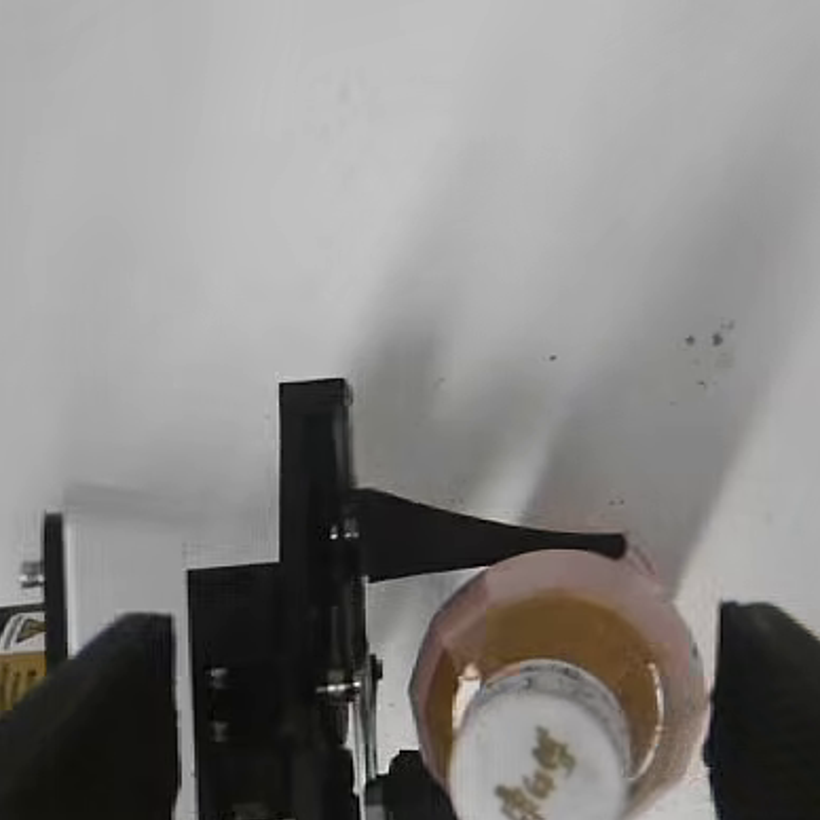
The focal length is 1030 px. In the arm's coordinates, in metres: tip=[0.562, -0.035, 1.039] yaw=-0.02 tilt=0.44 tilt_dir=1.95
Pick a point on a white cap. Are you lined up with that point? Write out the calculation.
White cap: at (539, 766)
Spot straight below the gripper: (523, 573)
Gap right in the picture ≈ 0.007 m
Gap up in the picture ≈ -0.023 m
Picture right, in the arm's axes = (cos(yaw), sin(yaw)) = (cos(-0.02), sin(-0.02)) = (1.000, -0.020)
Picture up, in the arm's axes = (-sin(yaw), cos(yaw)) = (0.020, 1.000)
Move = gap right × picture right + gap up × picture up = 0.007 × (1.000, -0.020) + (-0.023) × (0.020, 1.000) = (0.007, -0.023) m
Target = tip + move = (0.562, -0.035) + (0.007, -0.023) = (0.569, -0.058) m
Distance to move = √(0.007² + (-0.023)²) = 0.024 m
Lined up (within 0.02 m)? 0.024 ≥ 0.02, so no
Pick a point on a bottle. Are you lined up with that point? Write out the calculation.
Bottle: at (558, 687)
Spot straight below the gripper: (523, 573)
Gap right in the picture ≈ 0.010 m
Gap up in the picture ≈ -0.012 m
Picture right, in the arm's axes = (cos(yaw), sin(yaw)) = (cos(-0.02), sin(-0.02)) = (1.000, -0.020)
Picture up, in the arm's axes = (-sin(yaw), cos(yaw)) = (0.020, 1.000)
Move = gap right × picture right + gap up × picture up = 0.010 × (1.000, -0.020) + (-0.012) × (0.020, 1.000) = (0.010, -0.012) m
Target = tip + move = (0.562, -0.035) + (0.010, -0.012) = (0.572, -0.047) m
Distance to move = √(0.010² + (-0.012)²) = 0.016 m
Lined up (within 0.02 m)? 0.016 < 0.02, so yes
